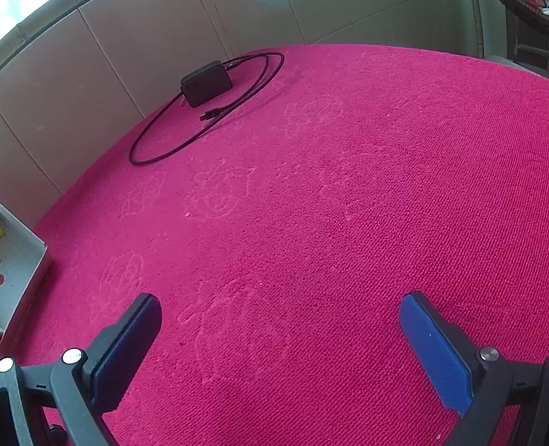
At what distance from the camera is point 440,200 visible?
142 millimetres

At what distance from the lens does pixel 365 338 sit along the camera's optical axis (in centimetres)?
11.5

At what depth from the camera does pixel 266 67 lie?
366mm

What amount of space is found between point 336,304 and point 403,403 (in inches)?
2.30

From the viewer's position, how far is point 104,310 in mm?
189

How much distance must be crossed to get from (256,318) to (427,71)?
0.875ft

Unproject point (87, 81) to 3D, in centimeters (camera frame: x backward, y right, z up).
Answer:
(-34.7, -30.7, 22.7)

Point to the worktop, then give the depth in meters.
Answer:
(353, 222), 0.157 meters

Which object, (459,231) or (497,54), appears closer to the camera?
(459,231)

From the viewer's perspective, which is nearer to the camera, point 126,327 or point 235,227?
point 126,327

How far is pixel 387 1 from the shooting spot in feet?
2.294

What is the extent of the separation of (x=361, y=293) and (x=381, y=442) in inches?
2.84

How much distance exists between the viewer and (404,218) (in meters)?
0.145

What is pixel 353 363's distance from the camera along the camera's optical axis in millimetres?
110

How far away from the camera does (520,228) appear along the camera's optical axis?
110 mm

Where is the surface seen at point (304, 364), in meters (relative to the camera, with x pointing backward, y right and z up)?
(-0.118, 0.014, -0.065)

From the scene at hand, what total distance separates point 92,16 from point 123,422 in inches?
20.67

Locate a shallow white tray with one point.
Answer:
(23, 262)

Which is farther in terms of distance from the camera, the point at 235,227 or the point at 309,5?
the point at 309,5
